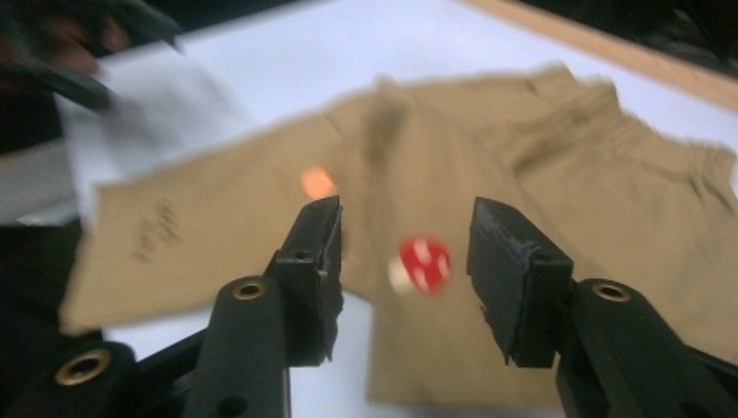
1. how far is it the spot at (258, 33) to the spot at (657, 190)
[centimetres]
47.7 cm
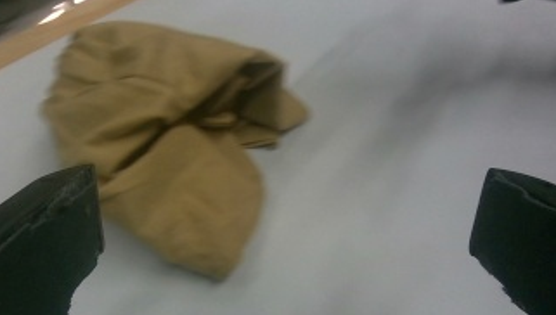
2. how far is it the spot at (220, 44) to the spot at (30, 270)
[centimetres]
21.4 cm
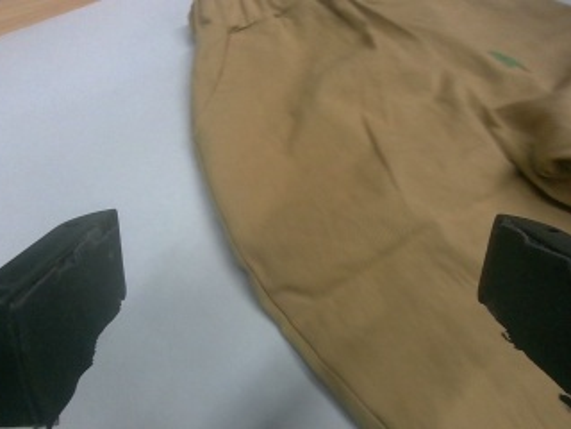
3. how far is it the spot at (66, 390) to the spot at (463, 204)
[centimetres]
18.2 cm
